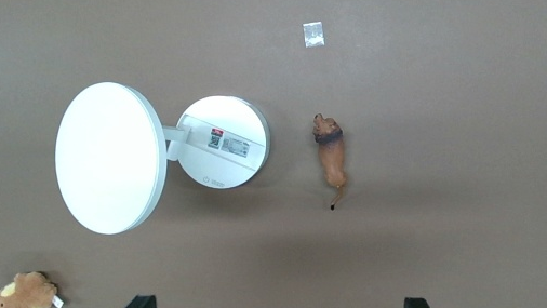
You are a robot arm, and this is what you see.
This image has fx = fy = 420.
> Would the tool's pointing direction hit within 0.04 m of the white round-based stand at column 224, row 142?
No
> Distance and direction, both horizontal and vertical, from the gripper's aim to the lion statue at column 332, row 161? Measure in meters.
0.038 m right and 0.017 m up
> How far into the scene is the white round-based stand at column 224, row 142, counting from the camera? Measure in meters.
Approx. 0.531 m
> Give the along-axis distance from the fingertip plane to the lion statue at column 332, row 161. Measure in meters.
Approx. 0.341 m
